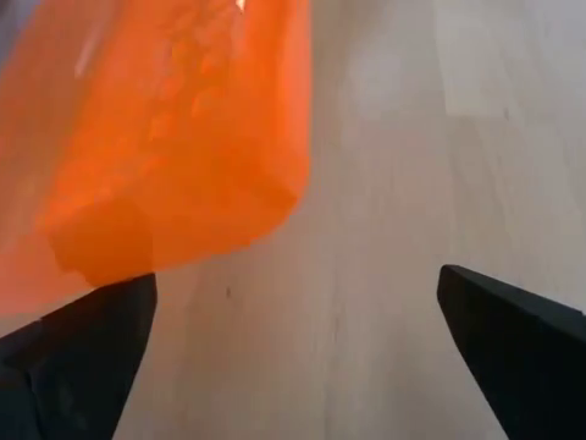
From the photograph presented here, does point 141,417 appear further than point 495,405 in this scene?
Yes

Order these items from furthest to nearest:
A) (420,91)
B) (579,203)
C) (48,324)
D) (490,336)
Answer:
(420,91) → (579,203) → (490,336) → (48,324)

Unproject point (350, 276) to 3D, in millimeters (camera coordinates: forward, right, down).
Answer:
(146, 21, 21)

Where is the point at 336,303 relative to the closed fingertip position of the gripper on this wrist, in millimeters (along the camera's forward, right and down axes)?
(31, 11, 11)

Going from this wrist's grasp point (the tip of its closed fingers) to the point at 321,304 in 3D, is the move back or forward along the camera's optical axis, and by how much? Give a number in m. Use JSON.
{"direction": "forward", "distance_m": 0.030}

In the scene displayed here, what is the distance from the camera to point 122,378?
0.282 ft

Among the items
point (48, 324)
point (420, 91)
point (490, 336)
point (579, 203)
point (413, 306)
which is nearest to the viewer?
point (48, 324)

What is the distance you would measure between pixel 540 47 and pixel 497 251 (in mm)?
127

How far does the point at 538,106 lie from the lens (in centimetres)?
19.0

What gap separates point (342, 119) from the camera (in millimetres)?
184

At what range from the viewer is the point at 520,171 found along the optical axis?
171 mm

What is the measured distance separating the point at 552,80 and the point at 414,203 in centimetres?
10.5

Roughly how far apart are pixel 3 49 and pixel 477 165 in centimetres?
22.3

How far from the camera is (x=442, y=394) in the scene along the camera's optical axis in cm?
12.7

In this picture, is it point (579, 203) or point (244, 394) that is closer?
point (244, 394)

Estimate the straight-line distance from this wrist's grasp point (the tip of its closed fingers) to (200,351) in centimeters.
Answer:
4.7

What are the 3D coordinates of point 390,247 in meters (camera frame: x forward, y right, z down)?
(0.152, 0.036, 0.010)

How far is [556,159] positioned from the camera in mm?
175

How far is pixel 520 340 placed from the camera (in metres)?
0.083

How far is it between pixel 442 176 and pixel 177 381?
0.422 feet

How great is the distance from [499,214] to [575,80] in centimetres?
9.4

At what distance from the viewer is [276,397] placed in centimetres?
12.4

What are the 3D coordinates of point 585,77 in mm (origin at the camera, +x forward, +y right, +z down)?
(200, 142, -69)

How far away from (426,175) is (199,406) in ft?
0.405

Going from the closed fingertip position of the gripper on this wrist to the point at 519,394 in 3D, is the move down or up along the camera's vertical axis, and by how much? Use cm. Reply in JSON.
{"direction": "down", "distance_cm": 1.8}

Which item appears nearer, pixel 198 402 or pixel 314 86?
pixel 198 402

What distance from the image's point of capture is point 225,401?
12.3 cm
